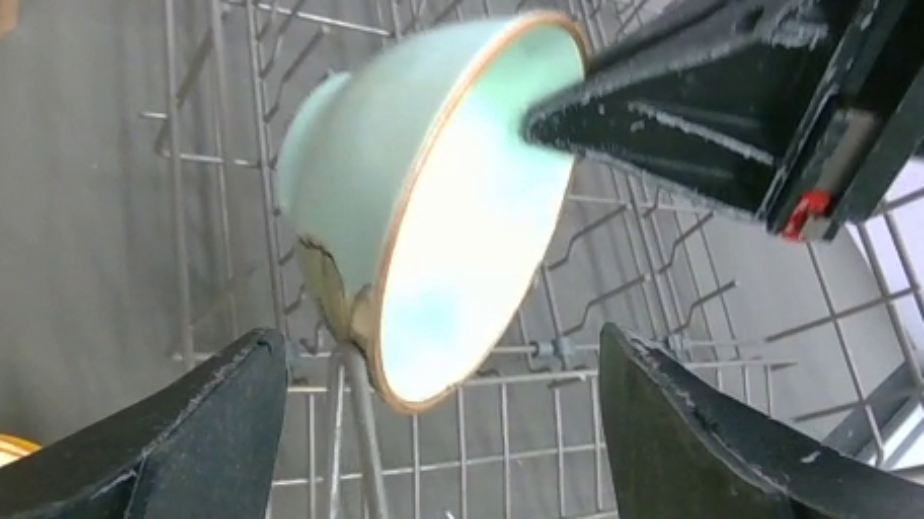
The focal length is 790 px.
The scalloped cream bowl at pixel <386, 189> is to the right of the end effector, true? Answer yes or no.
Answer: No
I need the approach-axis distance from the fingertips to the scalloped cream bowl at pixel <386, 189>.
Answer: 4.4 centimeters
